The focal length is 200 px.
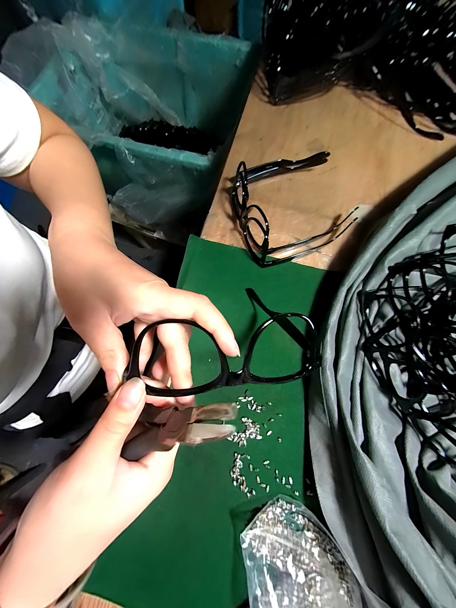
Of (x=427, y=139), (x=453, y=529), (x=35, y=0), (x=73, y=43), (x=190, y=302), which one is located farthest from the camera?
(x=35, y=0)

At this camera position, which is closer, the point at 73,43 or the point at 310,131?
the point at 310,131

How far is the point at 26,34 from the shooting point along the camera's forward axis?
58.2 centimetres

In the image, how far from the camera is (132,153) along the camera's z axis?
0.520 meters

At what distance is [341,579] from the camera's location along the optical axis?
197mm

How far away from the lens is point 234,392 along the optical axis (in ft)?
0.826

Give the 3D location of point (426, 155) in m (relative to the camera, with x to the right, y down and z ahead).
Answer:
(0.336, -0.251, 0.339)

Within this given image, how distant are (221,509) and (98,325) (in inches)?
9.78

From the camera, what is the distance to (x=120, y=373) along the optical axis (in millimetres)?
134

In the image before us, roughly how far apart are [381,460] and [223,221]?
0.351m

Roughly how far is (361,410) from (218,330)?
21.3cm

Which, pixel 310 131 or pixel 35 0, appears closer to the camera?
pixel 310 131

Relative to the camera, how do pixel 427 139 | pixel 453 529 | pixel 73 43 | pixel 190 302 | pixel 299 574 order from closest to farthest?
pixel 190 302
pixel 453 529
pixel 299 574
pixel 427 139
pixel 73 43

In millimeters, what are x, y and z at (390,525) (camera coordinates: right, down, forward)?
(137, 186, 168)

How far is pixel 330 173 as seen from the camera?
334 mm

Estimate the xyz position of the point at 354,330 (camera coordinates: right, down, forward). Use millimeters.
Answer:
(159, 33, 251)

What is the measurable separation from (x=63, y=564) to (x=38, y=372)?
21.0 cm

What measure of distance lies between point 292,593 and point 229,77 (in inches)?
42.41

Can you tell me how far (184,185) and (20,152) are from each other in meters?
0.443

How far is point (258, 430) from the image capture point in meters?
0.241

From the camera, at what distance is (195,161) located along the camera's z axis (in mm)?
491

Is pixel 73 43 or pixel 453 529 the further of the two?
pixel 73 43

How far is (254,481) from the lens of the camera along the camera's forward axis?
0.228 m
